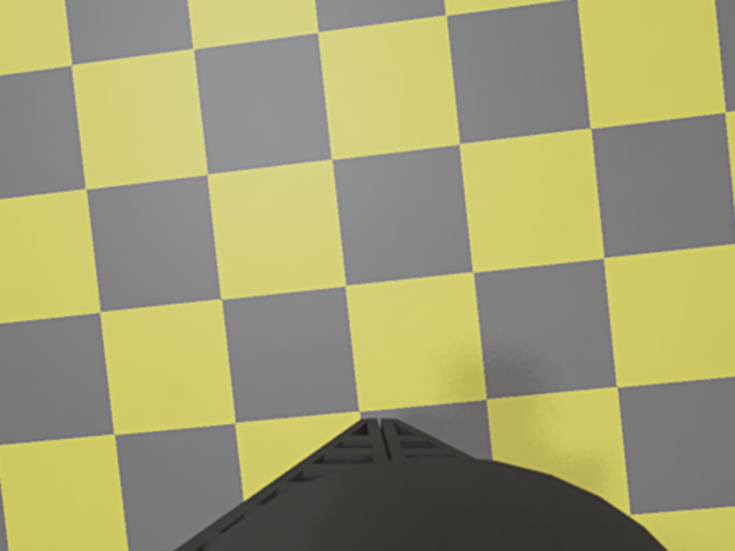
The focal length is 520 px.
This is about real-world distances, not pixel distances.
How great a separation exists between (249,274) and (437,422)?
10.5 cm

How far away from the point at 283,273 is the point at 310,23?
11.0 centimetres

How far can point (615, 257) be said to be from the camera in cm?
22.5

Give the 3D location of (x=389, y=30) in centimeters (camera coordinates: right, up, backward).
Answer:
(0.9, 10.6, -22.5)

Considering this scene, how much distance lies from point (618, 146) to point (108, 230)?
22.5cm

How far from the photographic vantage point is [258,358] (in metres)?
0.227

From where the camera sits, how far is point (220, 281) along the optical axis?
0.226 m

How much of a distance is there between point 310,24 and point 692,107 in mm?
167

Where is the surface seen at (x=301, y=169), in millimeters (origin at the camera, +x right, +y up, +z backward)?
(-29, 46, -226)

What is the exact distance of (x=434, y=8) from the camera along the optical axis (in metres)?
0.225

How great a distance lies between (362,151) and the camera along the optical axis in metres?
0.225

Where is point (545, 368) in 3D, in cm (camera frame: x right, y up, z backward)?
(7.6, -4.0, -22.6)

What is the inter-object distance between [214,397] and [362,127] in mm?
136

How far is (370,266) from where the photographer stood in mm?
226

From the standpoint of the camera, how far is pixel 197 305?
226 millimetres

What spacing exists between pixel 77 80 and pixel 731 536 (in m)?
0.348

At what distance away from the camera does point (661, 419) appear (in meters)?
0.226

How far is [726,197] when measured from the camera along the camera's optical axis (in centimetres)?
22.5
